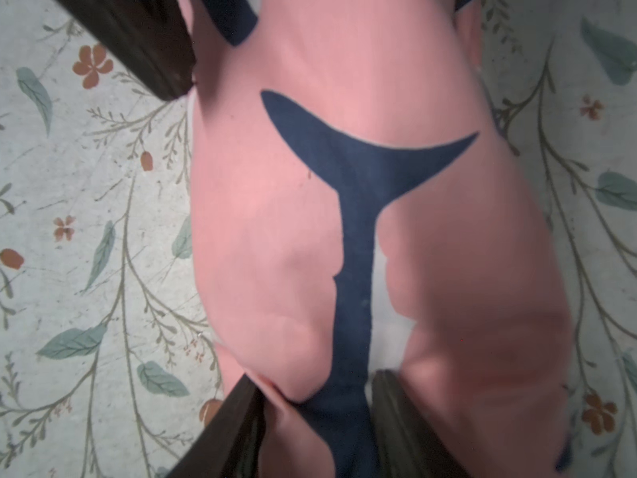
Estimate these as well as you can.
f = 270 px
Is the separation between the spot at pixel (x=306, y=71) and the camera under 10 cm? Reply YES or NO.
YES.
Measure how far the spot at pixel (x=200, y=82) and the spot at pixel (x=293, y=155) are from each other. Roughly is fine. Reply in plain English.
Measured in 3D, the distance from the spot at pixel (x=200, y=82) to the spot at pixel (x=293, y=155) is 4 cm.
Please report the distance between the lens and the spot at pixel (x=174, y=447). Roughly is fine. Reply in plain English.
Looking through the camera, the spot at pixel (x=174, y=447) is about 12 cm away.
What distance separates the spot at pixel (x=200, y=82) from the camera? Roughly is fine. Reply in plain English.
From the viewpoint of this photo, the spot at pixel (x=200, y=82) is 9 cm away.
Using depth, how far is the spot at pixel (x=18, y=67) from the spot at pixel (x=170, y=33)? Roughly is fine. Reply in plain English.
The straight-line distance between the spot at pixel (x=18, y=67) and the spot at pixel (x=170, y=33) is 13 cm.
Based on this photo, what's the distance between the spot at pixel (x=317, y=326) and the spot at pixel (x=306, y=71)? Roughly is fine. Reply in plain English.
As the crow flies, the spot at pixel (x=317, y=326) to the spot at pixel (x=306, y=71) is 7 cm.
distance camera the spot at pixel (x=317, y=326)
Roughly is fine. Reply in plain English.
Along the camera's viewing axis, the spot at pixel (x=317, y=326) is 8 cm out.
